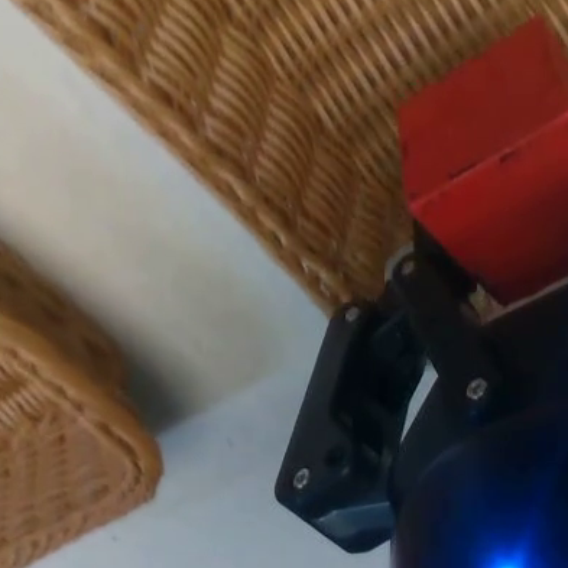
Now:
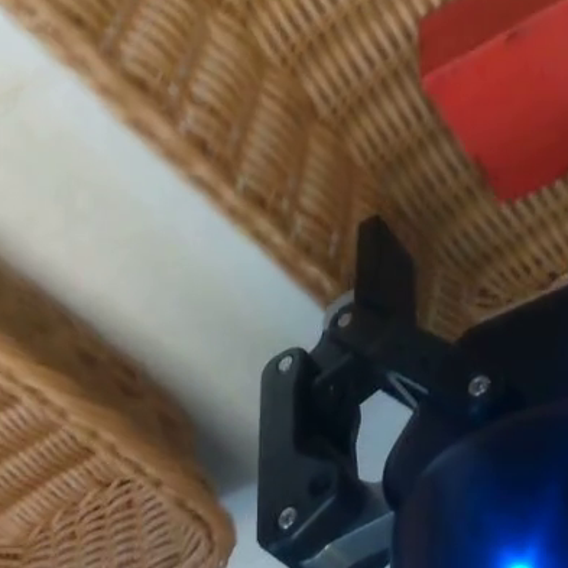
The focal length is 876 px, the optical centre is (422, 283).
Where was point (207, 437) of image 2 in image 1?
[141, 372]
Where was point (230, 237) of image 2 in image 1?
[155, 158]
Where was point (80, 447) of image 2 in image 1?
[8, 378]
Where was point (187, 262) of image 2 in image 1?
[111, 184]
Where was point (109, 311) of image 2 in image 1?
[34, 236]
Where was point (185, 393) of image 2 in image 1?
[117, 325]
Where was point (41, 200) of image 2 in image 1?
out of view
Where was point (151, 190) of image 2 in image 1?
[70, 105]
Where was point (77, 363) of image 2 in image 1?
out of view
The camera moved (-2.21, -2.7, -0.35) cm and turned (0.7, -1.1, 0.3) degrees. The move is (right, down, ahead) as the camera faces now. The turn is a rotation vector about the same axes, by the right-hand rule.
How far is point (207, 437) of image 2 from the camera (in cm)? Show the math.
Match in image 1: (141, 372)
Lens distortion: small
Corrected for the turn = (141, 372) rotated by (-0.7, 1.1, -0.3) degrees = (160, 384)
Shift in y = 384 - 437 = -53 px
Pixels from centre = 384 - 283 = 101 px
Depth = (focal length * move down - pixels from centre * move ahead) / shift = (876 * (-2.7) - 101 * (-0.35)) / (-53) = (-2365.2 - (-35.35)) / (-53) = -2329.85 / (-53) = 44.0 cm
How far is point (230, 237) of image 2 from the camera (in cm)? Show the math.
Match in image 1: (155, 158)
Lens distortion: small
Corrected for the turn = (155, 158) rotated by (-0.7, 1.1, -0.3) degrees = (173, 171)
Shift in y = 171 - 237 = -66 px
Pixels from centre = 171 - 283 = -112 px
Depth = (focal length * move down - pixels from centre * move ahead) / shift = (876 * (-2.7) - (-112) * (-0.35)) / (-66) = (-2365.2 - 39.2) / (-66) = -2404.4 / (-66) = 36.4 cm
